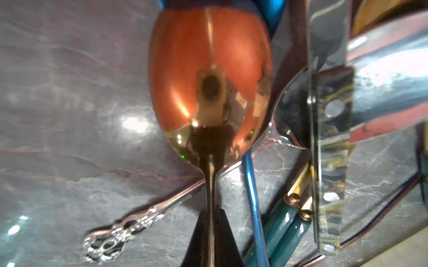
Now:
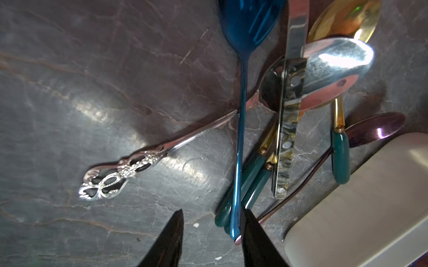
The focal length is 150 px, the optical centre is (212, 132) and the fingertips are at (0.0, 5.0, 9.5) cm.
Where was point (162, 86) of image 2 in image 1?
[134, 146]
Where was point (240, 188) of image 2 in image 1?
[265, 246]
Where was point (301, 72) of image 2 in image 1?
[345, 92]
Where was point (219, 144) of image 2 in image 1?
[228, 193]
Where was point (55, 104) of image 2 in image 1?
[31, 184]
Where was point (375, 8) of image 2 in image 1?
out of view
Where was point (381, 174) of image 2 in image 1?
out of view
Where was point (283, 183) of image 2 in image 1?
[332, 241]
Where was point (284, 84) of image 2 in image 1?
[313, 115]
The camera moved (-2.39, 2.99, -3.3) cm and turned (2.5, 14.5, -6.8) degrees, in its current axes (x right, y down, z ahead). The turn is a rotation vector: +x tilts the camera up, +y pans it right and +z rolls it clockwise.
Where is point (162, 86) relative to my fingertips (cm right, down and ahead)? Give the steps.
Match in image 1: (134, 146)
Lens distortion: small
With the camera's turn undone = (134, 146) rotated by (-2.5, -14.5, 6.8) degrees = (75, 142)
Disparity in x = 75 - 162 = -87 px
Pixels from centre = 75 - 212 = -137 px
Depth = (focal length * move right - pixels from centre * move ahead) / disparity = (150 * (-2.39) - (-137) * (-3.3)) / (-87) = (-358.5 - 452.1) / (-87) = -810.6 / (-87) = 9.3 cm
Right of the camera ≈ -3.1 cm
Down from the camera ≈ -2.7 cm
Offset = (right, down, depth) - fingertips = (-3.1, -2.7, 9.3) - (0.0, 5.0, 9.5) = (-3.1, -7.7, -0.2) cm
Between the fingers? no
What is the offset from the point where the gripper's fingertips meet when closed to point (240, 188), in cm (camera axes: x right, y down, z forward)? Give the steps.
Match in image 1: (265, 246)
Lens distortion: small
With the camera's turn undone = (265, 246) rotated by (-2.5, -14.5, 6.8) degrees = (212, 255)
Disparity in y = 255 - 188 = 67 px
Pixels from centre = 255 - 132 = 123 px
Depth = (focal length * move down - pixels from centre * move ahead) / disparity = (150 * 2.99 - 123 * (-3.3)) / 67 = (448.5 - (-405.9)) / 67 = 854.4 / 67 = 12.8 cm
Right of the camera ≈ 2.4 cm
Down from the camera ≈ 4.5 cm
Offset = (right, down, depth) - fingertips = (2.4, 4.5, 12.8) - (0.0, 5.0, 9.5) = (2.4, -0.5, 3.3) cm
Between the fingers? no
